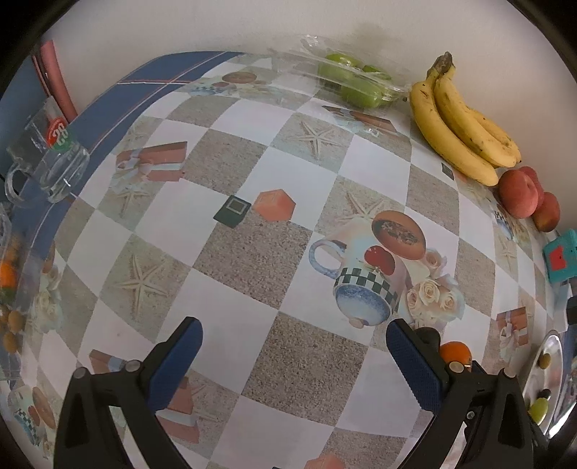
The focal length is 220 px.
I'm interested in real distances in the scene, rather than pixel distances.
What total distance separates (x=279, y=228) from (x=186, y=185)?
87 mm

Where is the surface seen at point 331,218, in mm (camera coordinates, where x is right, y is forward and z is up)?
(29, 164, 27)

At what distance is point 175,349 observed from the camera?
7.6cm

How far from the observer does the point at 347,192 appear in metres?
0.17

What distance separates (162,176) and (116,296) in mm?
108

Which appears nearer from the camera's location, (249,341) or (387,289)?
(249,341)

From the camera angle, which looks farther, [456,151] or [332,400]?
[456,151]

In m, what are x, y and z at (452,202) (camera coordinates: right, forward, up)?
(0.168, 0.184, 0.054)

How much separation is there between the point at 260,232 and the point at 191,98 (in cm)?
20.4

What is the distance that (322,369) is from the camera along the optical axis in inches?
4.98

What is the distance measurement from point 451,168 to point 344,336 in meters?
0.24

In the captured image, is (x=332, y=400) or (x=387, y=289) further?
(x=387, y=289)

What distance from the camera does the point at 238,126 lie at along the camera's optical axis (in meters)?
0.19

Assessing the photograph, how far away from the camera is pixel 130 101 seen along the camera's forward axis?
21.3 centimetres

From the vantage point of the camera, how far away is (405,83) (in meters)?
0.18

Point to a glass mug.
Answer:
(47, 159)

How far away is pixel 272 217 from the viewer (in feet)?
0.52

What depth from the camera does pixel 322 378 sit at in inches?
4.91
